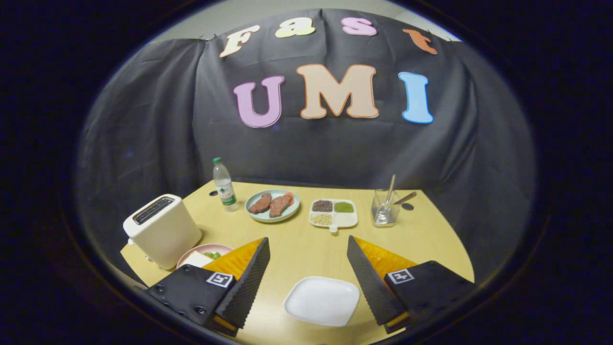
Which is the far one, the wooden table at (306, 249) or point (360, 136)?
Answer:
point (360, 136)
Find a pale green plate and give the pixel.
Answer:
(251, 212)
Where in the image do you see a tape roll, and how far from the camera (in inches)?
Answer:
There isn't a tape roll in this view.
